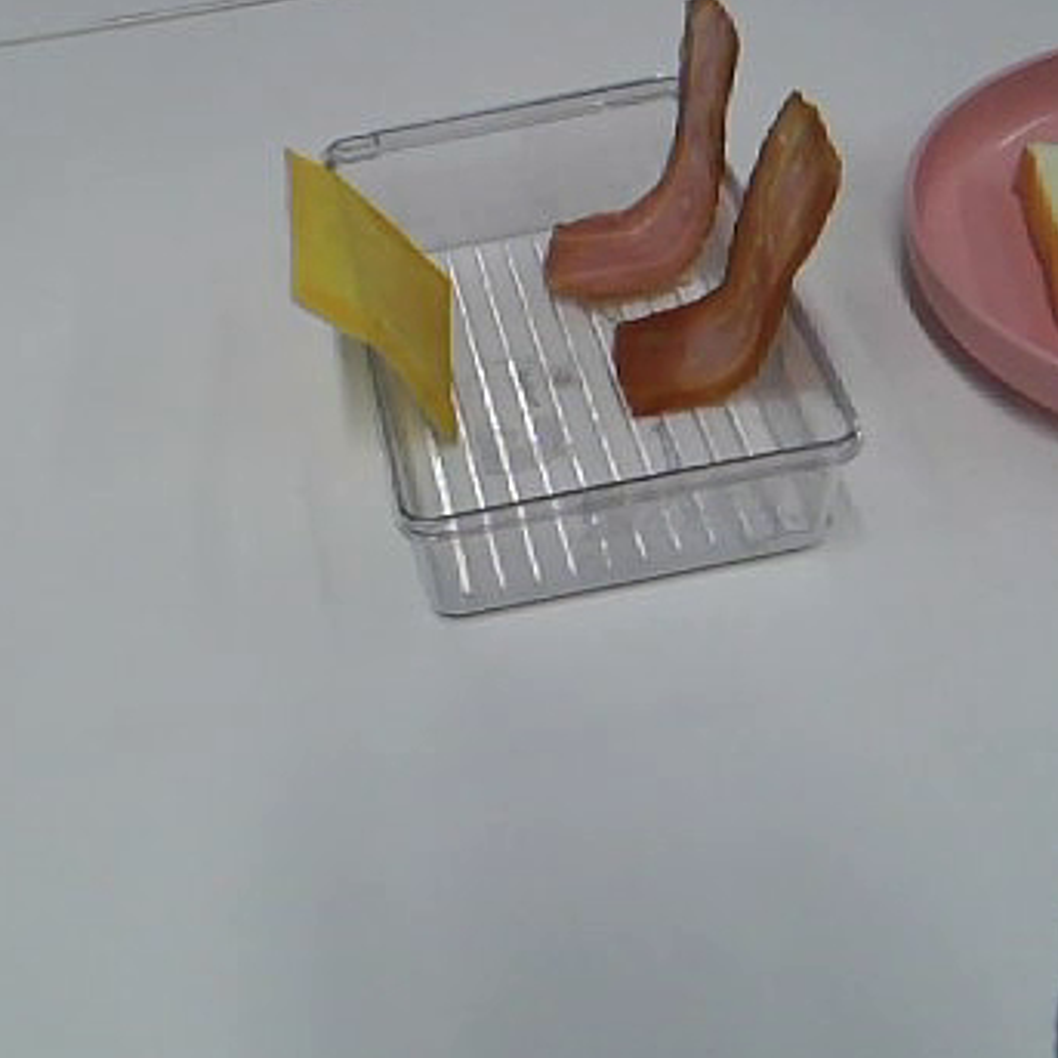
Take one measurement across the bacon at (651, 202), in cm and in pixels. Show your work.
Physical span ≈ 9.5 cm
Edge pixels: (593, 303), (740, 49)
Span in the image = √((740 - 593)² + (303 - 49)²) = 293 px
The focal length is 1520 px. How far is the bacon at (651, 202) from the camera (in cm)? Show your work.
Depth = focal length · physical span / span in the image = 1520 · 9.5 / 293 = 49.3 cm
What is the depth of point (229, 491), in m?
0.499
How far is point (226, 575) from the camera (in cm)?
47.5
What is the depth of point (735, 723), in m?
0.424
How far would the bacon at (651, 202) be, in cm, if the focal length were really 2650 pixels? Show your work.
Depth = focal length · physical span / span in the image = 2650 · 9.5 / 293 = 85.9 cm
